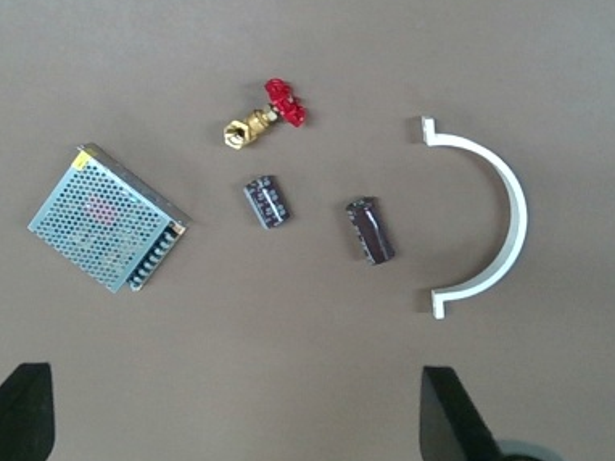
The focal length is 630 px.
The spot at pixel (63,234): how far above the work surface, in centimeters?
3.5 cm
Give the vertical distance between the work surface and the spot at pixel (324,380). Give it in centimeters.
0.0 cm
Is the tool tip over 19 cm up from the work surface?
yes
